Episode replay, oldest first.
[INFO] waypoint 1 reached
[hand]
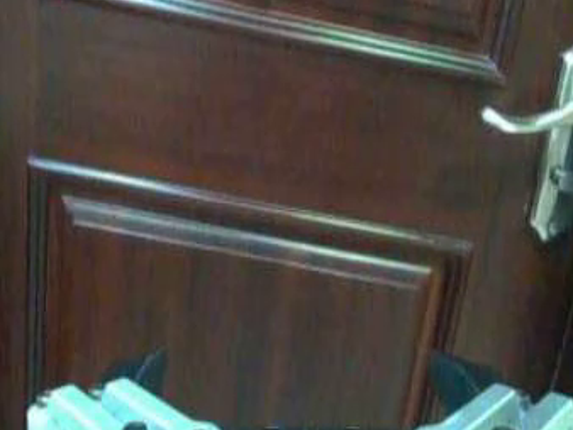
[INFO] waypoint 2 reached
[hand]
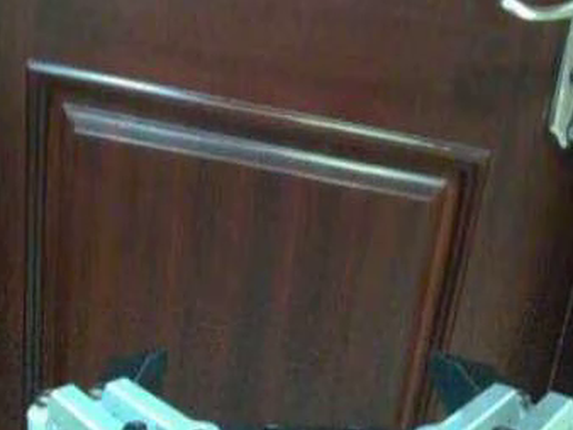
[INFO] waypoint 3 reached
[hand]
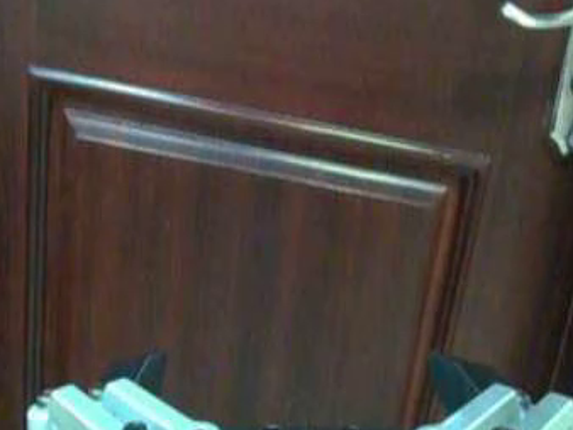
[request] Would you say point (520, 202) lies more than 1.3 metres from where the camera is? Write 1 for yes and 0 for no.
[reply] 0
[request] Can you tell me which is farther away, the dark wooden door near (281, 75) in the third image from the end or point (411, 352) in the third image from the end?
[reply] point (411, 352) in the third image from the end
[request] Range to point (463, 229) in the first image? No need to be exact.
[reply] 0.57 metres
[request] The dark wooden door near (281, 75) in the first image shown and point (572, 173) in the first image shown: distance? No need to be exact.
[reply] 0.29 metres
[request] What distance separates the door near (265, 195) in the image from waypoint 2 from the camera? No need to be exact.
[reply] 0.56 metres
